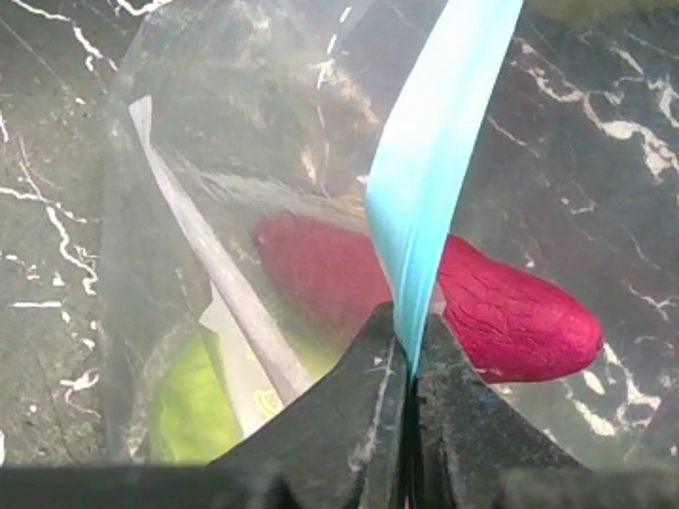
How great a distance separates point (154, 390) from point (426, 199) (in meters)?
0.244

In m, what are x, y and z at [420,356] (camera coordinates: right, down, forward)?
(0.012, 0.015, 0.117)

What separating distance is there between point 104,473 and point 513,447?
56 millimetres

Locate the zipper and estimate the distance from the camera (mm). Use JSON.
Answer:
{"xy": [477, 69], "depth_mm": 119}

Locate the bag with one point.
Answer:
(250, 125)

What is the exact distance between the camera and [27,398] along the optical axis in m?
0.329

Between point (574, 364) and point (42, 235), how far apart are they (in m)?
0.224

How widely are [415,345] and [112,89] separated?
29.5 cm

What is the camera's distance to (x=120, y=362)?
341 mm

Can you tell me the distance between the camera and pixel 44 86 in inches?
14.66

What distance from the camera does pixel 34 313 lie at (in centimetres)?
34.0

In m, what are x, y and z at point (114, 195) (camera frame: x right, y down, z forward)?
(-0.095, -0.025, 0.360)

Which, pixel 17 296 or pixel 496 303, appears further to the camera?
pixel 17 296

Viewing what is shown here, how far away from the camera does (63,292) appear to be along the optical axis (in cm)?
34.5

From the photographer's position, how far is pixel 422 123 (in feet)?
0.388

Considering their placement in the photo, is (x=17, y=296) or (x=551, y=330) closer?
(x=551, y=330)

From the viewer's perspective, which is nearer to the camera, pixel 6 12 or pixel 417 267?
pixel 417 267

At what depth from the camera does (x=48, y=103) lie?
370mm

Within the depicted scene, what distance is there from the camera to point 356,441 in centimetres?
8.7
